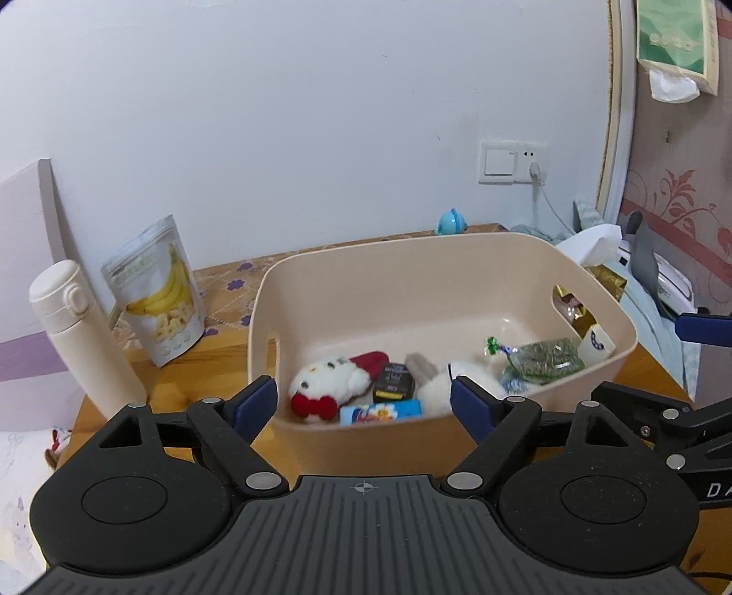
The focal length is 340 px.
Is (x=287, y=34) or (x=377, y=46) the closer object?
(x=287, y=34)

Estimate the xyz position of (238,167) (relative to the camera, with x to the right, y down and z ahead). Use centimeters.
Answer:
(-20.2, -21.4, 49.3)

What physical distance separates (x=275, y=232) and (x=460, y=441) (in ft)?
1.585

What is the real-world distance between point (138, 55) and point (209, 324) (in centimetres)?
44.5

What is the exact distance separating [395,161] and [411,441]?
0.493 m

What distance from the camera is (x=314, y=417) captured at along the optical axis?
10.64 inches

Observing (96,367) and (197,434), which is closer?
(197,434)

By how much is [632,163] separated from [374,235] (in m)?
0.668

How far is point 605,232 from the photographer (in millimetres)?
345

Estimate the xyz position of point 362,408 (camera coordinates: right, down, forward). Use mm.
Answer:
(-2, 85, 262)

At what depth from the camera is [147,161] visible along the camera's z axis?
17.25 inches

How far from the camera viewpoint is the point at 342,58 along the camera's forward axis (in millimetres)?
434

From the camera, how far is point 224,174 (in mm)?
493

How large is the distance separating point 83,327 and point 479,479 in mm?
325

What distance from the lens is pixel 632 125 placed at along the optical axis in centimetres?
54.0

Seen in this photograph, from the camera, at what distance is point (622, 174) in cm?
62.1

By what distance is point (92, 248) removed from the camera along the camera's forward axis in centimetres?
47.8

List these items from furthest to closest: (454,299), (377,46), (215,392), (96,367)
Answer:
(377,46) > (454,299) > (215,392) > (96,367)

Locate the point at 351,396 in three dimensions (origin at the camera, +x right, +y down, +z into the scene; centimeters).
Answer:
(-1.2, 8.4, 29.4)

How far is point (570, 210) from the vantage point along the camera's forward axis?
711 millimetres

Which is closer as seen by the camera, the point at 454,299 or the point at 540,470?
the point at 540,470

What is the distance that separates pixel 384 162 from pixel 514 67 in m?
0.331

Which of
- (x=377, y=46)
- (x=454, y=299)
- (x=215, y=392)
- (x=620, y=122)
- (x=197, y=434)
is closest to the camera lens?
(x=197, y=434)
